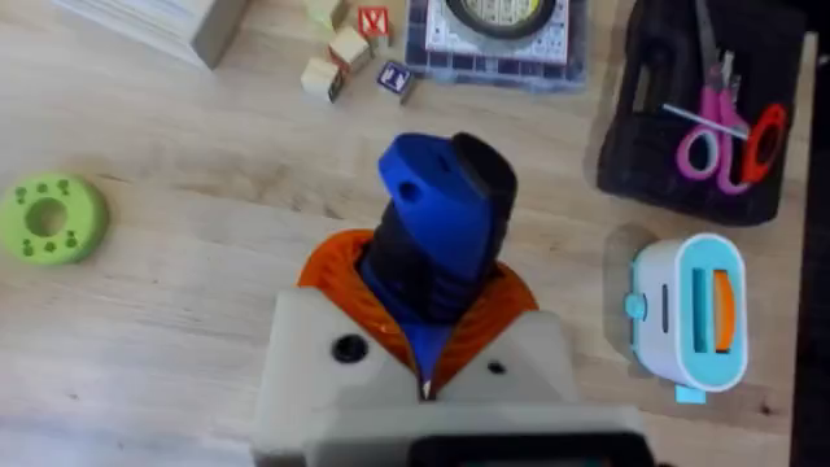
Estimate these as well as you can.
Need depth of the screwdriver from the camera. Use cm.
roughly 15.6 cm

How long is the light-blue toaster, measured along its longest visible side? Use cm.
roughly 14.8 cm

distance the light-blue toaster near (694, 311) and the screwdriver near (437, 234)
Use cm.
roughly 34.7 cm

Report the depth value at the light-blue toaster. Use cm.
roughly 40.7 cm

